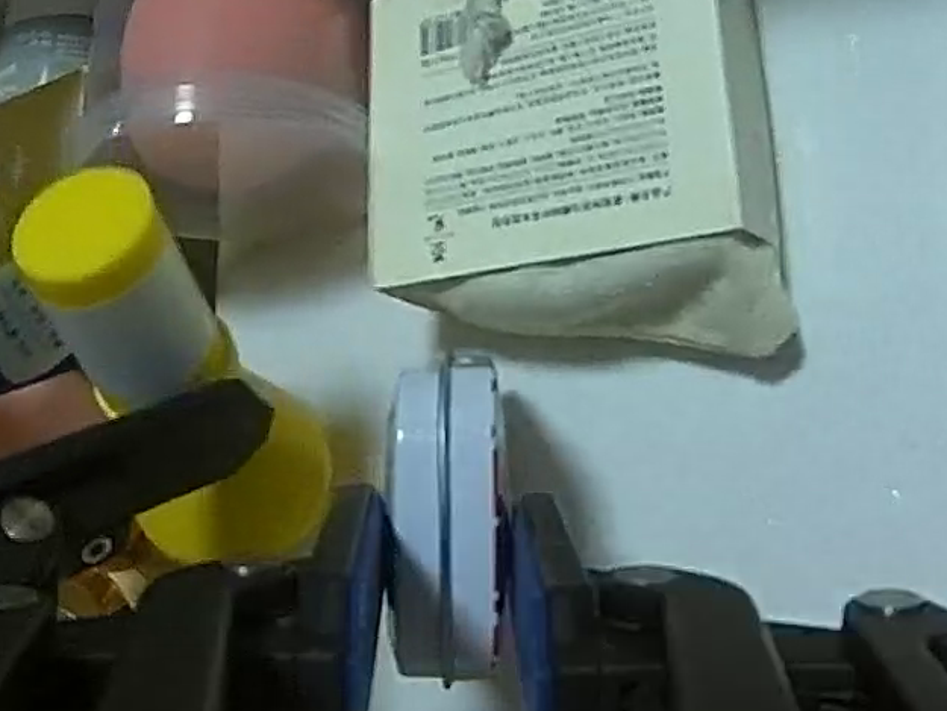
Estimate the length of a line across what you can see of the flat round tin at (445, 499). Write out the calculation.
Actual span ~ 4.0 cm
Edge pixels: (438, 364), (456, 680)
Apparent span = sqrt((456 - 438)**2 + (680 - 364)**2) = 317 px
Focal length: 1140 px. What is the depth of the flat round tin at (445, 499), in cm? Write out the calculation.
Distance = focal length * actual span / apparent span = 1140 * 4.0 / 317 = 14.4 cm
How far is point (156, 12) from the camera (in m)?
0.218
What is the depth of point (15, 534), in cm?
14.4
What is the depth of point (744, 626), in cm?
8.8
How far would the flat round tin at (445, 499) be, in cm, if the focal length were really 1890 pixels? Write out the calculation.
Distance = focal length * actual span / apparent span = 1890 * 4.0 / 317 = 23.8 cm
